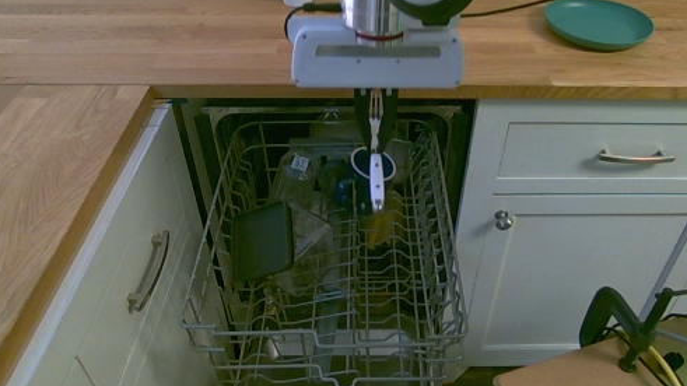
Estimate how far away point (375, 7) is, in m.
0.581
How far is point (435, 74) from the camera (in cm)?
65.0
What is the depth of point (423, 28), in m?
0.611
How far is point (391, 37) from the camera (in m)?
0.615
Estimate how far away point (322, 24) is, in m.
0.620
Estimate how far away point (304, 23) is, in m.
0.626
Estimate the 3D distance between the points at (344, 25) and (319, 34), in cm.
3.0
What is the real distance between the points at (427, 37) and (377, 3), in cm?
7.5
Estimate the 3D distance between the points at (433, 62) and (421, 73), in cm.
1.9
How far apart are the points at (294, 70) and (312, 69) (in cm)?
2.2
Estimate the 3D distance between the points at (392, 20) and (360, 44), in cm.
5.7
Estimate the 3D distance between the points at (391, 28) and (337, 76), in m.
0.092
